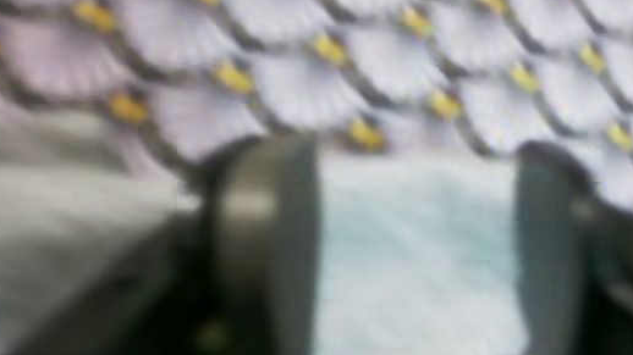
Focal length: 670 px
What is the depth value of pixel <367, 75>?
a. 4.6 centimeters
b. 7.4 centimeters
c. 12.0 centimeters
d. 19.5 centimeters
d
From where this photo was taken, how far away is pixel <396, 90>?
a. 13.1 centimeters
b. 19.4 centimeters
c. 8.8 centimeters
b
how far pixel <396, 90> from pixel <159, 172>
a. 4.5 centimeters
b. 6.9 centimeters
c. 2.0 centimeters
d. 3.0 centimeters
b
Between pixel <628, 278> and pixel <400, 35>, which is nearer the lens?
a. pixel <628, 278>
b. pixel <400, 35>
a
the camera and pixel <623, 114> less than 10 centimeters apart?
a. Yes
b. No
b
